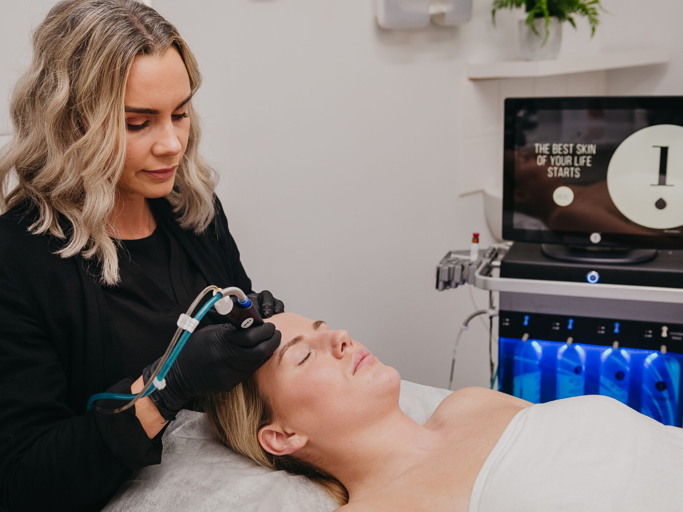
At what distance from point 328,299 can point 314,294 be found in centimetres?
6

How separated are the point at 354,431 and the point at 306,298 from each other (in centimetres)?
98

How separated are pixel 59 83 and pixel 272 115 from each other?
3.00 ft

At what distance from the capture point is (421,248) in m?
2.50

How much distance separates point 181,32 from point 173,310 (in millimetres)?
846

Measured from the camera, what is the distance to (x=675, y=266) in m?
1.62

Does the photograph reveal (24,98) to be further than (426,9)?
No

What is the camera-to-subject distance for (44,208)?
1168 millimetres

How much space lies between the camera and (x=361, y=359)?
128 centimetres

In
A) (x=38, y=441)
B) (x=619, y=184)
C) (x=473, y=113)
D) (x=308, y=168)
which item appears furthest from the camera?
(x=473, y=113)

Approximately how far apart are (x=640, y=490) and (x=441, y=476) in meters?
0.30

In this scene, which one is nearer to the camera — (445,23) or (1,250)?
(1,250)

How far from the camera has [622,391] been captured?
1.70 m

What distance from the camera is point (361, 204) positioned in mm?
2280

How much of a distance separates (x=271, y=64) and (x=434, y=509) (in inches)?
53.8

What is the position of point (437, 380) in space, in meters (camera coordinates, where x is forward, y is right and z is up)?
(2.66, 0.38, -0.49)

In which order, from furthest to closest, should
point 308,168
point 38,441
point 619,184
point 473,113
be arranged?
1. point 473,113
2. point 308,168
3. point 619,184
4. point 38,441

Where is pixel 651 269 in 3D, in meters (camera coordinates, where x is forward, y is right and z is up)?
(1.60, 0.72, -0.03)

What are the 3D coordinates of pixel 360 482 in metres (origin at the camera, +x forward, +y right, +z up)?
(1.24, 0.03, -0.42)

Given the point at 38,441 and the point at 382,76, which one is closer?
the point at 38,441

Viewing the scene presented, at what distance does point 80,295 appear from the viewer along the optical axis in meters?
1.16

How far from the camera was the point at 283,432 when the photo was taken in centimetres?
126

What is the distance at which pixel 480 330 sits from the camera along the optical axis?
9.17 feet
